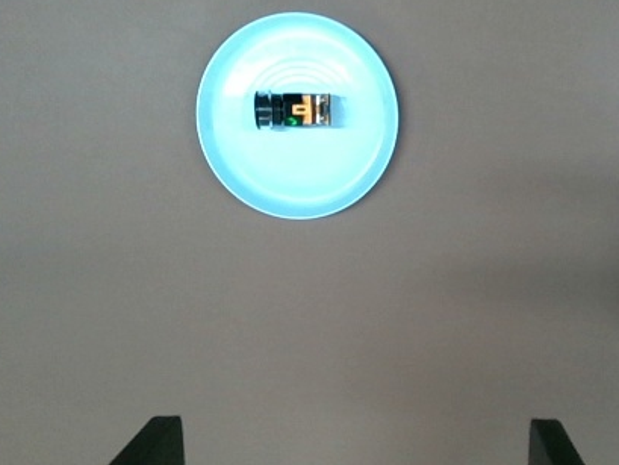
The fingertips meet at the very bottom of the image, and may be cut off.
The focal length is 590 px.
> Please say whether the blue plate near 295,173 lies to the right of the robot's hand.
No.
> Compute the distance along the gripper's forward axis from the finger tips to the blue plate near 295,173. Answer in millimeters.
Approx. 401 millimeters.
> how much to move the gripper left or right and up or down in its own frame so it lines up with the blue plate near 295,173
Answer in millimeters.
83 millimeters left, then 80 millimeters up.
